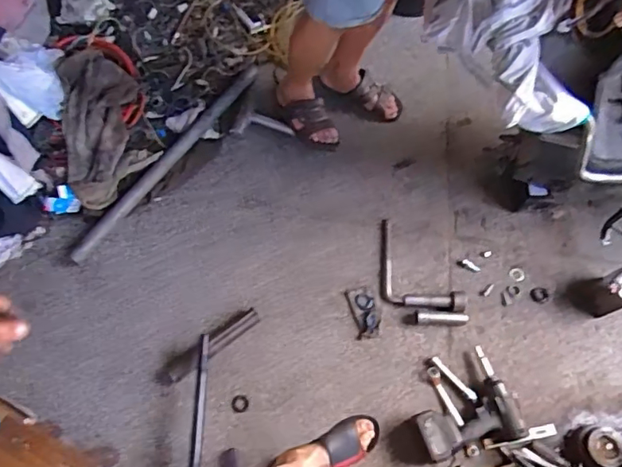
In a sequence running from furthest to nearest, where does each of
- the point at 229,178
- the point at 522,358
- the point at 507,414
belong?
the point at 229,178
the point at 522,358
the point at 507,414

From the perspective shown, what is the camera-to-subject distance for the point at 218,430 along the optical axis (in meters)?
1.194

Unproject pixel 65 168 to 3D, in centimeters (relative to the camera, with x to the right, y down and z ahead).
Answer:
(-67.1, -17.8, 138.7)

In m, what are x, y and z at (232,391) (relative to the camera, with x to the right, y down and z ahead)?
(-0.192, 0.386, 1.235)

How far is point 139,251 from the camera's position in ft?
4.488

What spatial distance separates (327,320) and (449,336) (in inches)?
12.34

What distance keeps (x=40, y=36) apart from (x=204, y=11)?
49.4 cm

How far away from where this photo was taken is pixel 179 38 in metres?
1.609

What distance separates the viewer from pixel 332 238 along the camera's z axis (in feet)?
4.695

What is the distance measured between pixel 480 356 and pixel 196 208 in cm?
84.4

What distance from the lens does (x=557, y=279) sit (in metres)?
1.429

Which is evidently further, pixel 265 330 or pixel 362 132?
pixel 362 132

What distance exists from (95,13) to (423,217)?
114.8 centimetres

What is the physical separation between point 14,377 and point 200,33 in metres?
1.125

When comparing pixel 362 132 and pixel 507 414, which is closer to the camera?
pixel 507 414

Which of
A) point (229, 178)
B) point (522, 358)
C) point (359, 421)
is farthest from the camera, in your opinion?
point (229, 178)

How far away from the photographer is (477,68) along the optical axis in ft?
3.465

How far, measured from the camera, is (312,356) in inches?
51.24

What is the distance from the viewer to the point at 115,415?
1.186 meters

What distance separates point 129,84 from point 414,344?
1049mm

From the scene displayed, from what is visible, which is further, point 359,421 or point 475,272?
point 475,272

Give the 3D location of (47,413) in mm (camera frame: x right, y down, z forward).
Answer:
(-632, 430, 1171)

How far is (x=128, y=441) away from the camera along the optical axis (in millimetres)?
1160
